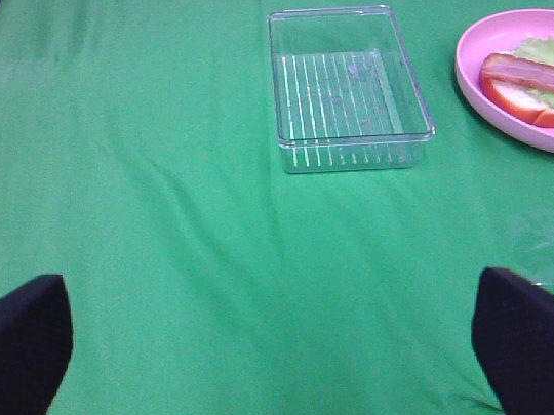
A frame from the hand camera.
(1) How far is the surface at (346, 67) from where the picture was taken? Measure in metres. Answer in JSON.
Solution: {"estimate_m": 0.549}
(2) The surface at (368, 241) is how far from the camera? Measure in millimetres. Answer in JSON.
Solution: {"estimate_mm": 419}
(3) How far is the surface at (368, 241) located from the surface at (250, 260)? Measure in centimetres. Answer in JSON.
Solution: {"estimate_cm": 9.8}
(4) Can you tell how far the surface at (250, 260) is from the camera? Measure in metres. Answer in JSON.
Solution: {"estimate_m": 0.408}
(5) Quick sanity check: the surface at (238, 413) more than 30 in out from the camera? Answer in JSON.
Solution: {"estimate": false}
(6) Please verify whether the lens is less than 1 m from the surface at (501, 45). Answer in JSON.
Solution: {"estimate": true}
